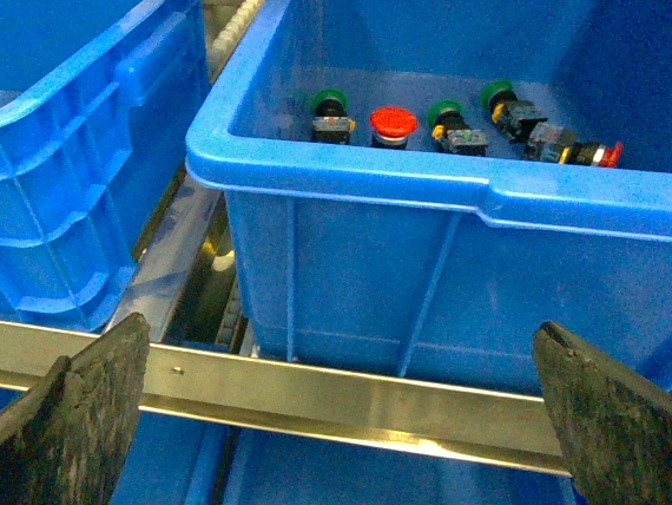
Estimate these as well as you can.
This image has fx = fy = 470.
Input: What's the image-vertical offset of the metal rail at x=445, y=421 from the gripper's line in the wrist camera, in centimeters? Number only. Positive means down.
Output: 16.1
Input: Is it a move to the right to line the TCP up with the red button at x=393, y=122? Write 1 for yes and 0 for no.
Output: 1
Input: How much does the wrist need to advance for the fingertips to be even with the red button at x=393, y=122, in centimeters? Number only.
Output: 32.3
Input: Is the closest approach of the TCP's axis to the blue box at x=414, y=263 within 4.3 centimetres? Write 1 for yes and 0 for no.
Output: 0
Input: If the hand keeps moving straight where it points, how far until the fingertips are level with the metal rail at x=445, y=421, in centimeters? Number only.
Output: 10.1
Input: Robot self-check: advance 20 centimetres in gripper direction; still short of the blue box at x=414, y=263? Write 1 for yes and 0 for no.
Output: 0
